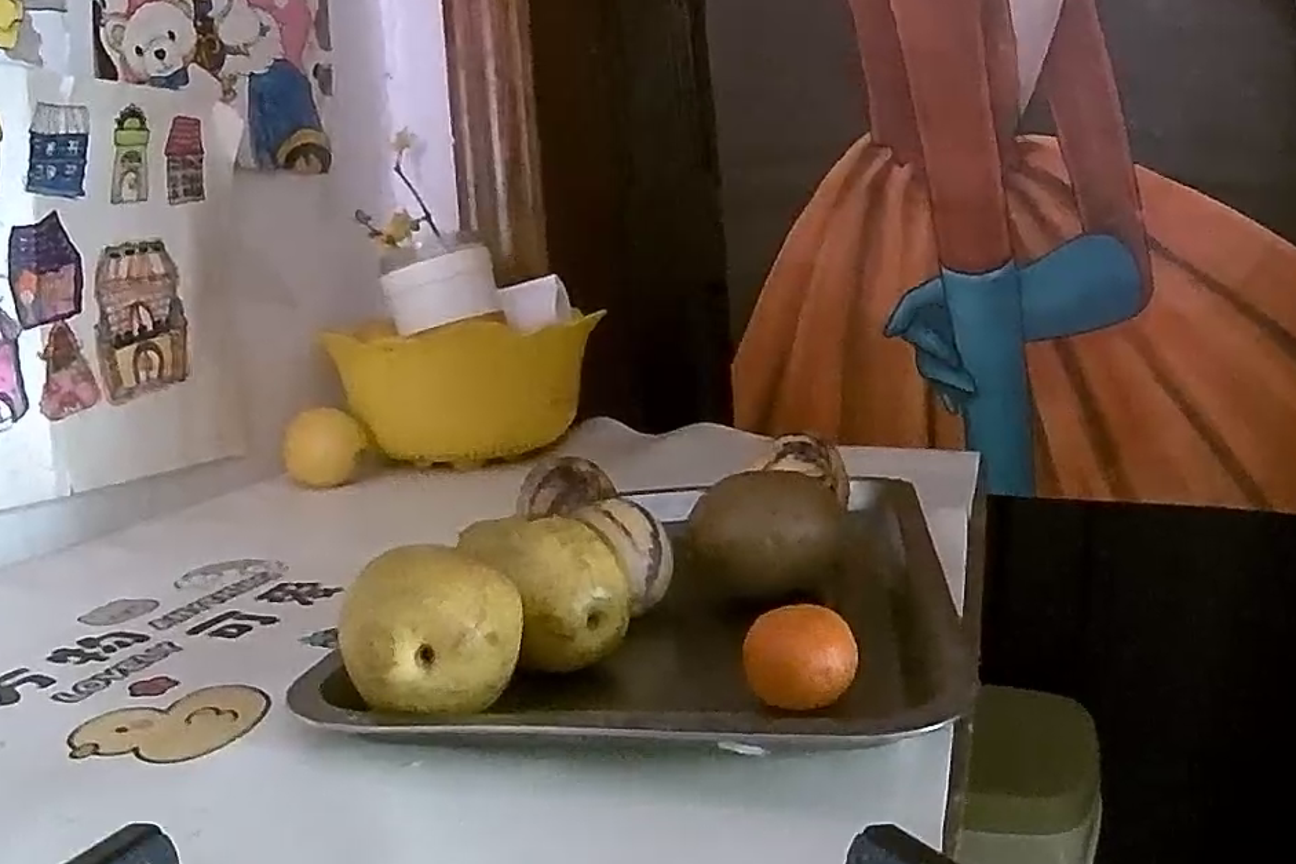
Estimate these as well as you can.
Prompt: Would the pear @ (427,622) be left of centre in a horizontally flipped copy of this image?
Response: no

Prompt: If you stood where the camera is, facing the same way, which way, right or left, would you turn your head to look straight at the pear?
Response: left

